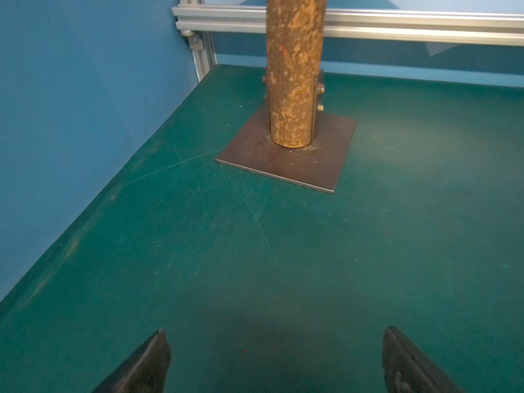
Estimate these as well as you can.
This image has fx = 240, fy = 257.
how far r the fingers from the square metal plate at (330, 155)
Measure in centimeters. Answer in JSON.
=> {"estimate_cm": 22.0}
